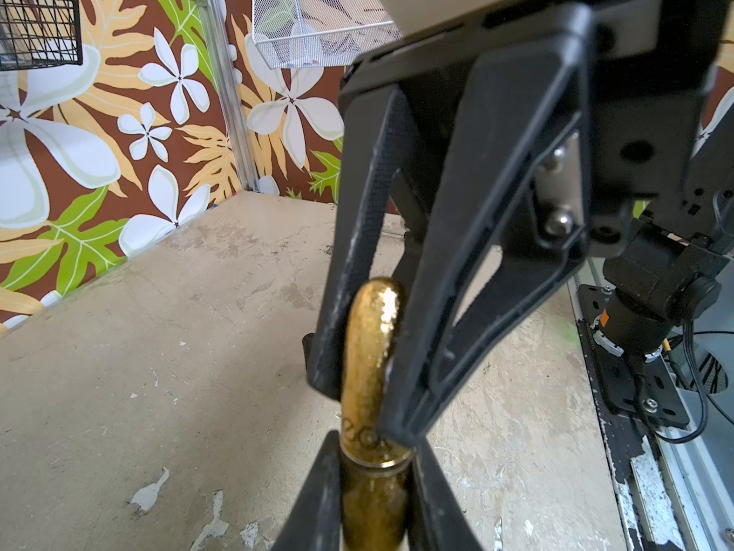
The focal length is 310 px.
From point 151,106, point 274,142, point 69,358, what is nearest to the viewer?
point 69,358

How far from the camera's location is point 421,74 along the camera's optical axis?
80 millimetres

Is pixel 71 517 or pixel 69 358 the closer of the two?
pixel 71 517

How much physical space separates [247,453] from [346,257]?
0.956 ft

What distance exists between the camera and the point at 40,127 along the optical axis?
1.481 ft

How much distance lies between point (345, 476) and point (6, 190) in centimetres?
61.1

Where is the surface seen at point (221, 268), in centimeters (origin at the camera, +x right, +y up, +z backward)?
(-24.0, 1.1, -53.0)

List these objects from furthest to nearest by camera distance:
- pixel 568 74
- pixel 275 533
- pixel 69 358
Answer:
1. pixel 69 358
2. pixel 275 533
3. pixel 568 74

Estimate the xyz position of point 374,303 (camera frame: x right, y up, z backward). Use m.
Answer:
(0.002, -0.006, -0.073)

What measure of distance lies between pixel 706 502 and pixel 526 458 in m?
0.142

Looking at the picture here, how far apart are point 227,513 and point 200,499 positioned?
0.029m

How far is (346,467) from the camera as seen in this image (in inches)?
3.05

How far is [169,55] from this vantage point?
59.8cm

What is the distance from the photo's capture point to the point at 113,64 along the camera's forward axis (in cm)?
51.7

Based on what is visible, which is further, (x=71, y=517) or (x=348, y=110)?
(x=71, y=517)

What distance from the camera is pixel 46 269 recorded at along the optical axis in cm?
48.9

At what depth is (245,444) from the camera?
0.306 meters

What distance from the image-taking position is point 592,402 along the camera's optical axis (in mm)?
327

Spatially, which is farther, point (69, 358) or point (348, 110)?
point (69, 358)

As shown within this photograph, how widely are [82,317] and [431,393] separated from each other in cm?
55.3

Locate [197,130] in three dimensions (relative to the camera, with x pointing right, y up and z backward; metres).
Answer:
(-0.364, 0.292, -0.685)

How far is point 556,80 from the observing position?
57 mm

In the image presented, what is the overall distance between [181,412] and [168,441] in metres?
0.029
